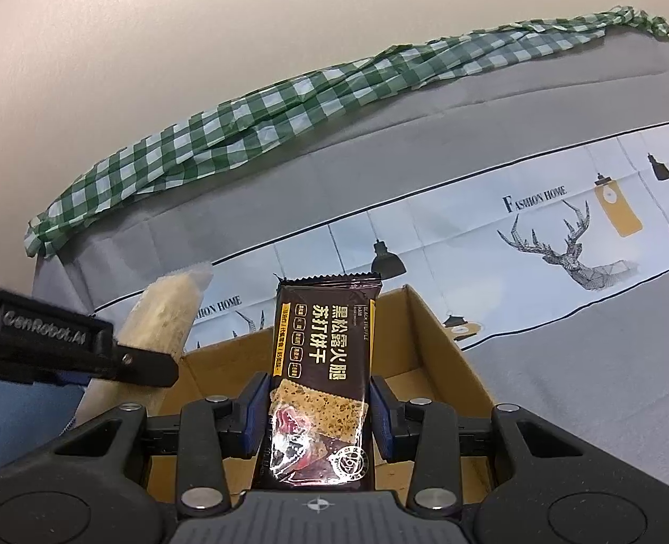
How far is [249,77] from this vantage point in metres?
0.77

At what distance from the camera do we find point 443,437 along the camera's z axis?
0.08 metres

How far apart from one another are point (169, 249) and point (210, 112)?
0.28m

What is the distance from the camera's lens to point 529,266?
59.0 centimetres

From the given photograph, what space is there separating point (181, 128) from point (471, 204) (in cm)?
55.4

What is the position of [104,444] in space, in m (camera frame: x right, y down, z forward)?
(-0.053, 0.039, 0.073)

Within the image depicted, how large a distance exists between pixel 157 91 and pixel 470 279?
2.525 ft

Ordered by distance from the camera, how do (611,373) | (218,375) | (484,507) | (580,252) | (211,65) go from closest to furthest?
(484,507)
(611,373)
(218,375)
(580,252)
(211,65)

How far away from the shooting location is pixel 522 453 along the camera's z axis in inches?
2.60

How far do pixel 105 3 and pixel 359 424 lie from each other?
1.10 metres

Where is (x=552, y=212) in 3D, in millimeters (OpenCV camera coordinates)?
(381, -108, 614)

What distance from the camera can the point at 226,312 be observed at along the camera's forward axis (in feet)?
2.23

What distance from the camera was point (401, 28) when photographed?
2.433 ft

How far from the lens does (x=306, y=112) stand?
0.66 m

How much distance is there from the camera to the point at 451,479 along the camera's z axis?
0.06 m

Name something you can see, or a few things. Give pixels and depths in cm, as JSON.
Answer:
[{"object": "dark brown soda cracker pack", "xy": [323, 359], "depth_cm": 13.9}, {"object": "pale pack", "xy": [159, 327], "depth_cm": 20.6}]

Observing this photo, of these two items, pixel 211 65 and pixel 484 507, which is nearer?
pixel 484 507

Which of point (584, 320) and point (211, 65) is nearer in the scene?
point (584, 320)
